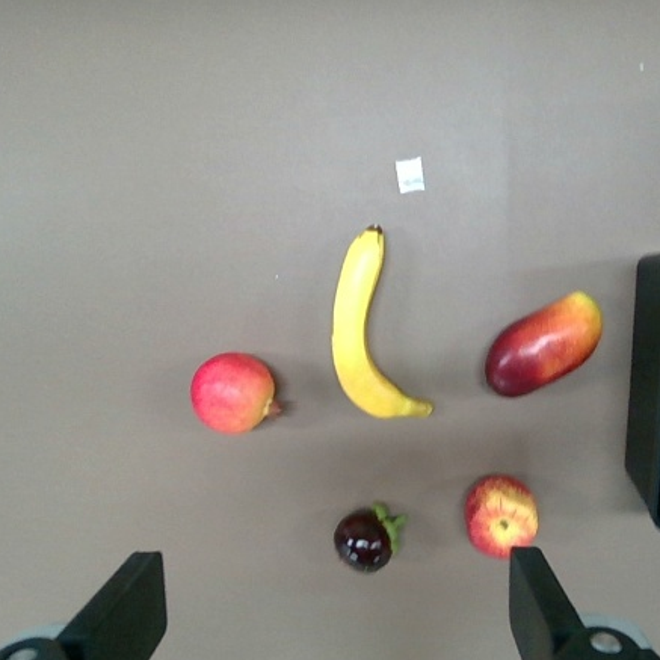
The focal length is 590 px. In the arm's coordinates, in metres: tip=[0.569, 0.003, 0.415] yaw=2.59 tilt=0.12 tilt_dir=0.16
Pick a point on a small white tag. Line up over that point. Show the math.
Small white tag: at (408, 175)
Where the gripper would land: (405, 334)
Gap right in the picture ≈ 0.005 m
Gap up in the picture ≈ 0.152 m
Picture right, in the arm's axes = (cos(yaw), sin(yaw)) = (cos(2.59), sin(2.59)) = (-0.852, 0.524)
Picture up, in the arm's axes = (-sin(yaw), cos(yaw)) = (-0.524, -0.852)
Move = gap right × picture right + gap up × picture up = 0.005 × (-0.852, 0.524) + 0.152 × (-0.524, -0.852) = (-0.084, -0.127) m
Target = tip + move = (0.569, 0.003) + (-0.084, -0.127) = (0.485, -0.124) m
Length of the move = √((-0.084)² + (-0.127)²) = 0.152 m
Lined up already (within 0.02 m)? 0.152 ≥ 0.02, so no
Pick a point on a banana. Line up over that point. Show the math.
Banana: at (351, 330)
Where the gripper would land: (405, 334)
Gap right in the picture ≈ -0.050 m
Gap up in the picture ≈ 0.009 m
Picture right, in the arm's axes = (cos(yaw), sin(yaw)) = (cos(2.59), sin(2.59)) = (-0.852, 0.524)
Picture up, in the arm's axes = (-sin(yaw), cos(yaw)) = (-0.524, -0.852)
Move = gap right × picture right + gap up × picture up = -0.050 × (-0.852, 0.524) + 0.009 × (-0.524, -0.852) = (0.038, -0.034) m
Target = tip + move = (0.569, 0.003) + (0.038, -0.034) = (0.607, -0.031) m
Length of the move = √(0.038² + (-0.034)²) = 0.051 m
Lined up already (within 0.02 m)? 0.051 ≥ 0.02, so no
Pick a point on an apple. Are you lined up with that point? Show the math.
Apple: at (500, 514)
Where the gripper would land: (405, 334)
Gap right in the picture ≈ 0.089 m
Gap up in the picture ≈ -0.159 m
Picture right, in the arm's axes = (cos(yaw), sin(yaw)) = (cos(2.59), sin(2.59)) = (-0.852, 0.524)
Picture up, in the arm's axes = (-sin(yaw), cos(yaw)) = (-0.524, -0.852)
Move = gap right × picture right + gap up × picture up = 0.089 × (-0.852, 0.524) + (-0.159) × (-0.524, -0.852) = (0.007, 0.182) m
Target = tip + move = (0.569, 0.003) + (0.007, 0.182) = (0.576, 0.185) m
Length of the move = √(0.007² + 0.182²) = 0.182 m
Lined up (within 0.02 m)? 0.182 ≥ 0.02, so no
